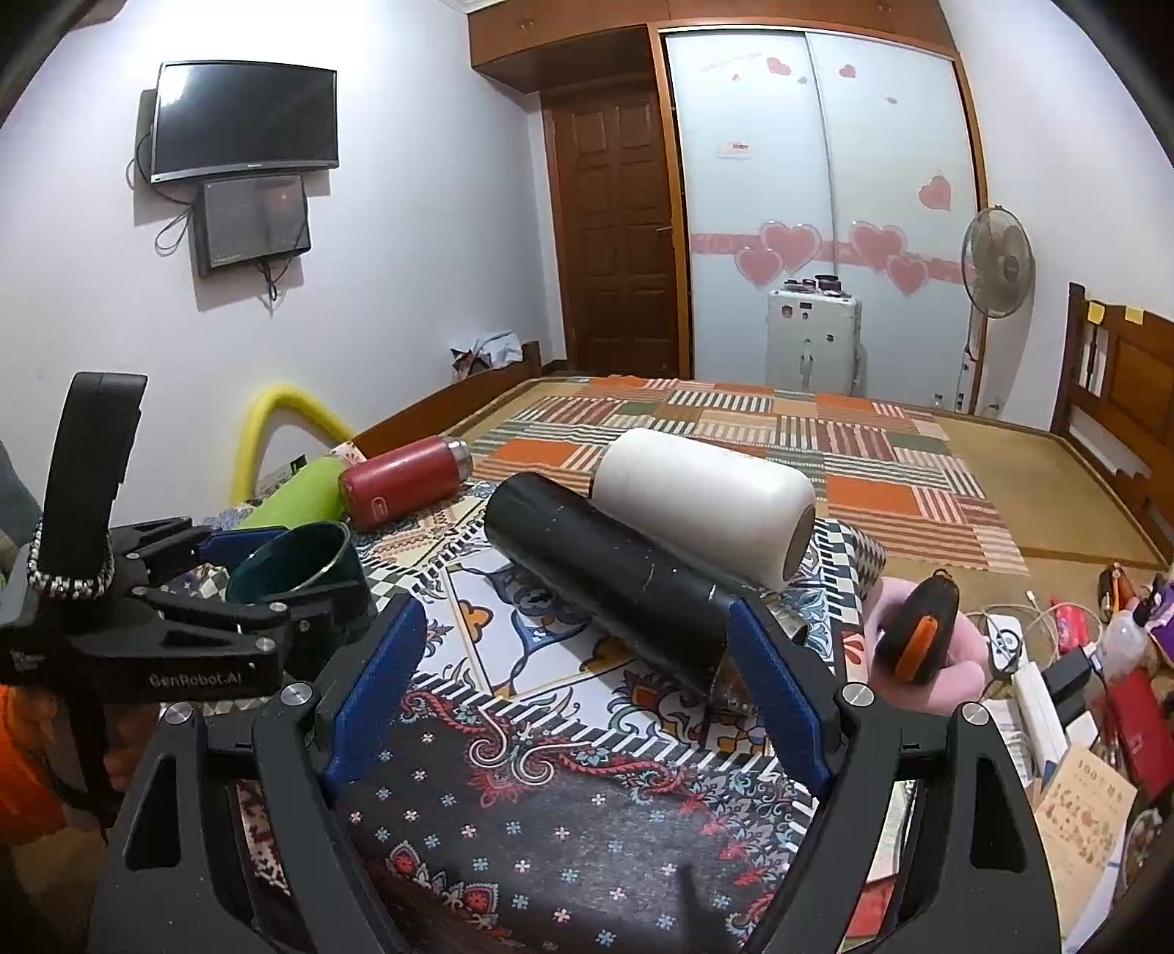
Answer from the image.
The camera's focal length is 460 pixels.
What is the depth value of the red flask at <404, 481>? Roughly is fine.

39 cm

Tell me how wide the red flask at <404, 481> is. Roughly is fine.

6 cm

